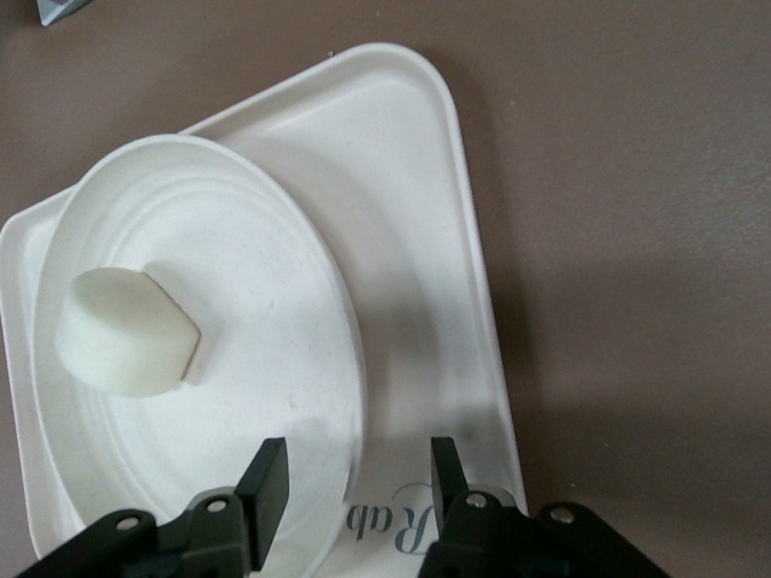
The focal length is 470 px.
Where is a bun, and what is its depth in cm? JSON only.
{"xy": [121, 332], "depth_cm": 19.1}
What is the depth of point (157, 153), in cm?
19.6
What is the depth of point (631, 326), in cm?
13.9
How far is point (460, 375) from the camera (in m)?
0.16
